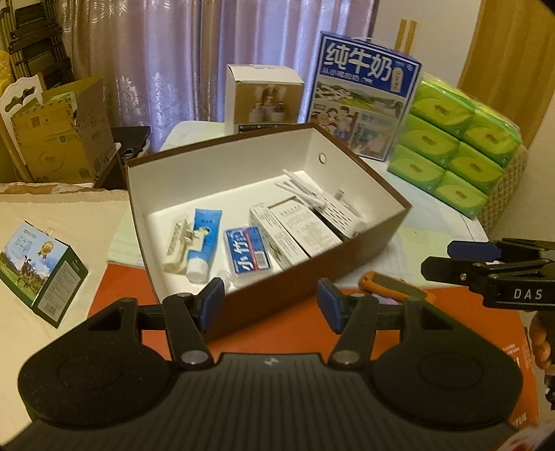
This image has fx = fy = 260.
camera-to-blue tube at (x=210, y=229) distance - 40.1 centimetres.
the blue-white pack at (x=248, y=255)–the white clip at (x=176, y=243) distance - 10.2 centimetres.
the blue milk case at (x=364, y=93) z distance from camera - 49.4 centimetres.
